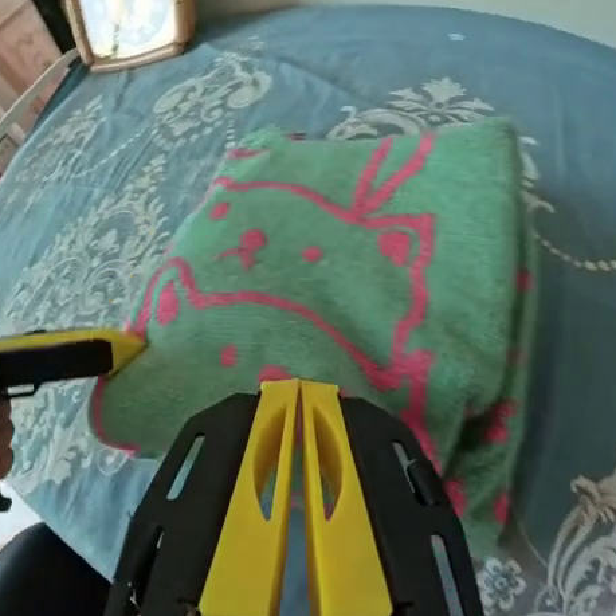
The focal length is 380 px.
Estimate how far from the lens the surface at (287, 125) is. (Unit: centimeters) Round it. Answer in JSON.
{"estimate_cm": 57}
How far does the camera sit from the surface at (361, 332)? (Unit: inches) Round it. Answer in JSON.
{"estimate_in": 10}
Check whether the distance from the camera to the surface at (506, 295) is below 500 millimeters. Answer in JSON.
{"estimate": true}
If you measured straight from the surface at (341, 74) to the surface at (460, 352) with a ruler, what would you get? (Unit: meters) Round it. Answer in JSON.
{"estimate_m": 0.57}
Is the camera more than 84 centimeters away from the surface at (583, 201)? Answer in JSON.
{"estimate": false}
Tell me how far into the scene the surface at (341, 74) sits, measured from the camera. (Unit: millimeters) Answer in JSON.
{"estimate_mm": 601}
